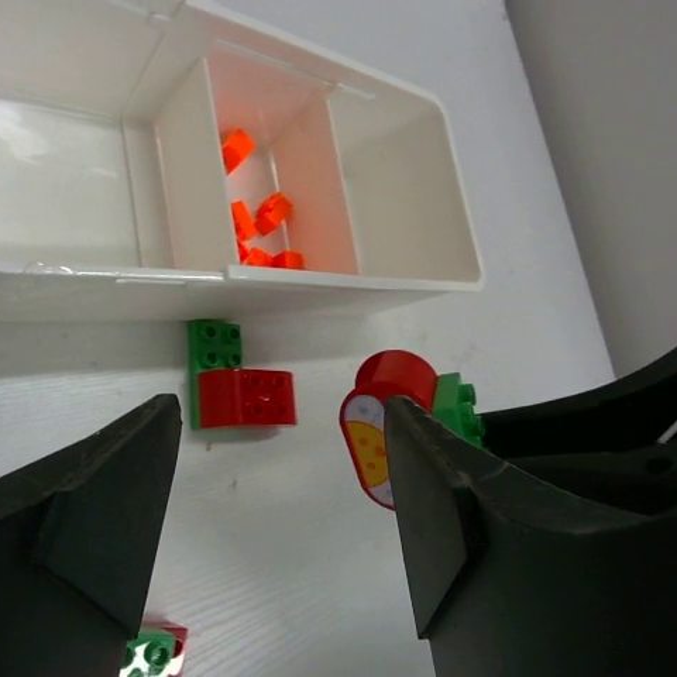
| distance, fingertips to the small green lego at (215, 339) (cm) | 18.0 |
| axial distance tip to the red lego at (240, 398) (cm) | 8.7 |
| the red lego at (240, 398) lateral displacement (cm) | 3.2 left |
